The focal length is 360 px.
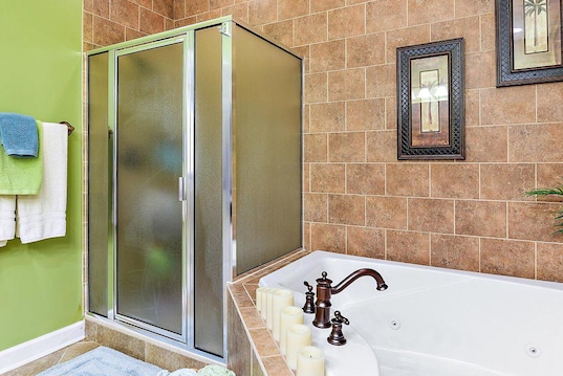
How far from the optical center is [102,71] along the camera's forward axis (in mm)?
2475

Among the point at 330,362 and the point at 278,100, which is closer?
the point at 330,362

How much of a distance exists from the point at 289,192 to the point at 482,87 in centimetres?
129

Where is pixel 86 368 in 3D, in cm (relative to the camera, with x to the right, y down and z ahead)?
(-116, 107, 211)

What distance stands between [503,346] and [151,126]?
2226mm

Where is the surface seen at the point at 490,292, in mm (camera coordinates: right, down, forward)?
(1051, 530, 1843)

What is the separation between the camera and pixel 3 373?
206 cm

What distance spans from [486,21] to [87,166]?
2.67 meters

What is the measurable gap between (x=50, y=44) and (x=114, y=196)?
3.46 feet

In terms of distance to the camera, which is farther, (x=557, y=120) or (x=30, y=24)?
(x=30, y=24)

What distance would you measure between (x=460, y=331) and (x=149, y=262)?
1788 millimetres

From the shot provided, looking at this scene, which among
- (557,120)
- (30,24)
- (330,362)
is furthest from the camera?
(30,24)

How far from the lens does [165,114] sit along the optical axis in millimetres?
2148

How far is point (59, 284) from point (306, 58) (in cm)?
230

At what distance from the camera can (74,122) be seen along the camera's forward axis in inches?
98.7

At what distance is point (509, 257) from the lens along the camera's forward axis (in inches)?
79.7

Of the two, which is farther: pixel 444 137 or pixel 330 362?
pixel 444 137

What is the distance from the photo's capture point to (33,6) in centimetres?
226

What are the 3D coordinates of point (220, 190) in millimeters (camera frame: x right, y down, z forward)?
(-323, 12, 1925)

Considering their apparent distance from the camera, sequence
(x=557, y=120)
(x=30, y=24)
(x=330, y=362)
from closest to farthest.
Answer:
(x=330, y=362) → (x=557, y=120) → (x=30, y=24)

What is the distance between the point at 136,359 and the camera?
2.20 meters

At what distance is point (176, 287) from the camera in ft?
6.87

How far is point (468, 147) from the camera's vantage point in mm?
2108
